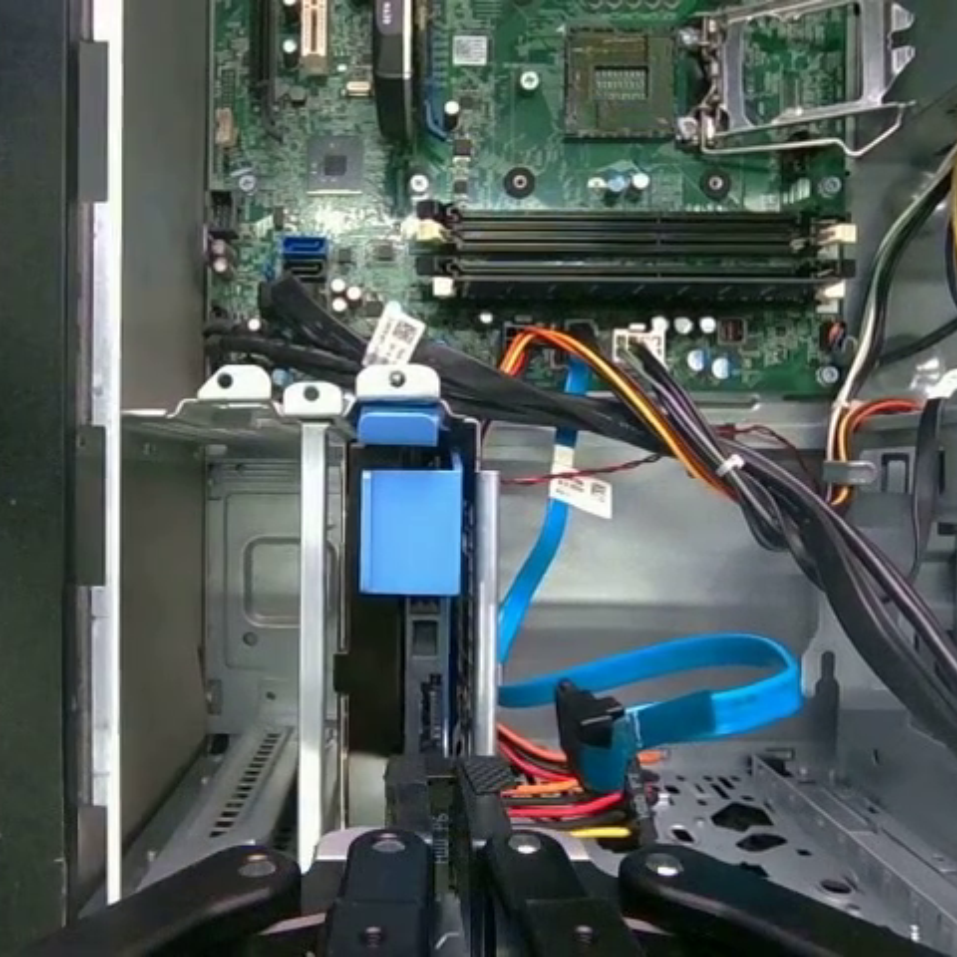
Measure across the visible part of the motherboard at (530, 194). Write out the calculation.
True size: about 24.3 cm
Endpoints: (211, 188), (847, 200)
Size in pixels = sqrt((847 - 211)^2 + (200 - 188)^2) = 636 px
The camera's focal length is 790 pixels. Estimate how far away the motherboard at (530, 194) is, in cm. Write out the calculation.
Depth = focal length * true size / size in pixels = 790 * 24.3 / 636 = 30.2 cm
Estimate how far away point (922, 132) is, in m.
0.29
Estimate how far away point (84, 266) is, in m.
0.15
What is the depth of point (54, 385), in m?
0.15
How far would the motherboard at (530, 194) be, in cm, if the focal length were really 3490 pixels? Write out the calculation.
Depth = focal length * true size / size in pixels = 3490 * 24.3 / 636 = 133.3 cm
